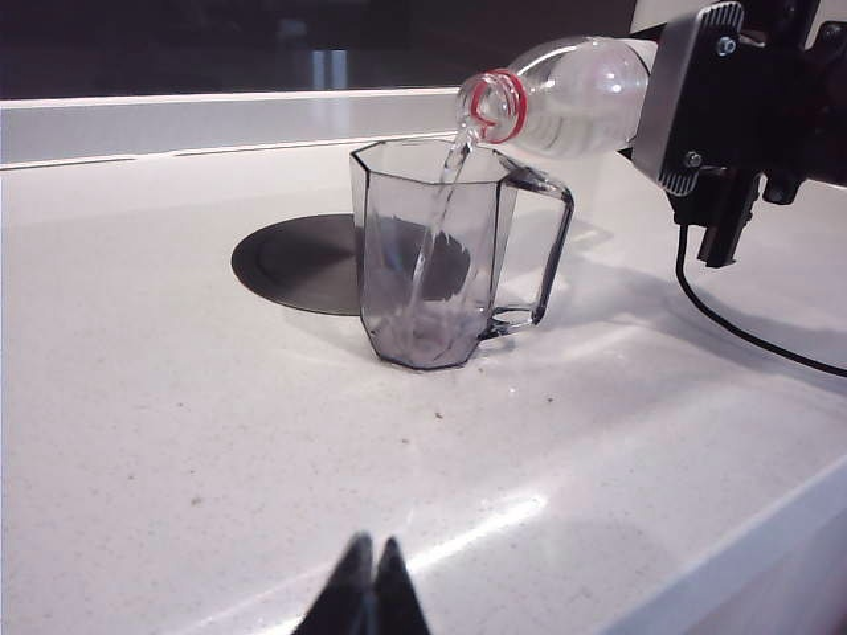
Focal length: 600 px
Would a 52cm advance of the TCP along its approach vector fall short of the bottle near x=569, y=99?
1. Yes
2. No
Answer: 2
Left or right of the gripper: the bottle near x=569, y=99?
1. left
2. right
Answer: 2
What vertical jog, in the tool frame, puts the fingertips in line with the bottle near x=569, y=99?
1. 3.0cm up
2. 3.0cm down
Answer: 1
